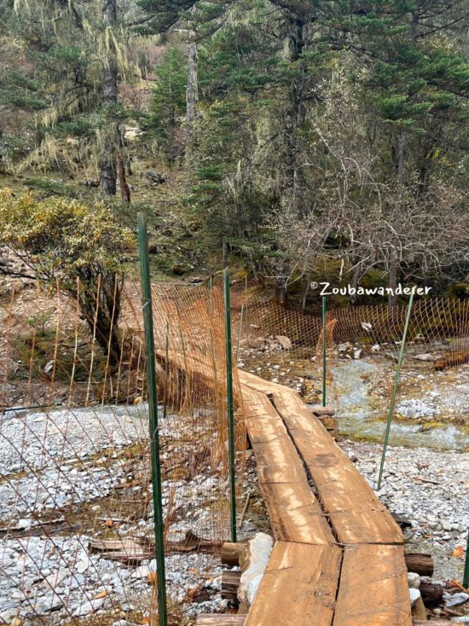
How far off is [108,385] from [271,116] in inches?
277

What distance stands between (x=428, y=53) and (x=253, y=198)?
4452mm

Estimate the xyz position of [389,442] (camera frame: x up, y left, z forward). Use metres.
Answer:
(-1.47, -1.76, 6.02)

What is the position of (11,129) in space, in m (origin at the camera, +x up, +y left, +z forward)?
(5.43, 6.61, 16.54)

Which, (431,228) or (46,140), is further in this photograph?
(46,140)

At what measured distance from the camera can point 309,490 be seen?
3.32 metres

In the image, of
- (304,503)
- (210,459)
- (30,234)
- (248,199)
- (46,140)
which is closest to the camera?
(304,503)

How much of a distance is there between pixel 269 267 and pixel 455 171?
175 inches

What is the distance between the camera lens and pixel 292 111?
38.4 feet

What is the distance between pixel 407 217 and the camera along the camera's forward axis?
10004 mm

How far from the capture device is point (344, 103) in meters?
10.7

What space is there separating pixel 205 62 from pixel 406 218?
556cm

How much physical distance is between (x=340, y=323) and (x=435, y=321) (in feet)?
6.11

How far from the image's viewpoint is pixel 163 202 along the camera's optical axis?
50.5ft

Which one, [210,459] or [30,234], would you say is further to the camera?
[30,234]

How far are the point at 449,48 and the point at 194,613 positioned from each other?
1195cm

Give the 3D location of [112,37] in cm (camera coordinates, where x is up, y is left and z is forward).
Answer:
(619, 275, 1262)

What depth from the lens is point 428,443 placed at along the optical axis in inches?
238

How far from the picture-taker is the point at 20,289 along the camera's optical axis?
9.06 m

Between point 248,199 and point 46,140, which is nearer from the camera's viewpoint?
point 248,199

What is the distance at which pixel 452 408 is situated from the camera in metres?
7.08

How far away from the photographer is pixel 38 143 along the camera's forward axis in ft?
48.7

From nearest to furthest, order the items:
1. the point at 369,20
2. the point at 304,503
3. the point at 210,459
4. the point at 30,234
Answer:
the point at 304,503, the point at 210,459, the point at 30,234, the point at 369,20
